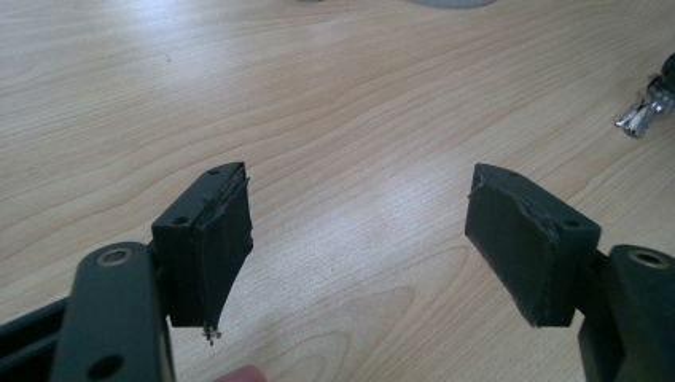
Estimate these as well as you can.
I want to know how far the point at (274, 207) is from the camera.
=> About 177 mm from the camera.
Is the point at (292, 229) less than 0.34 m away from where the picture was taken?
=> yep
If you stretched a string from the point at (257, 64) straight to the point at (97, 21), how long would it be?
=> The distance is about 120 mm.
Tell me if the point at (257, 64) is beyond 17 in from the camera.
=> nope
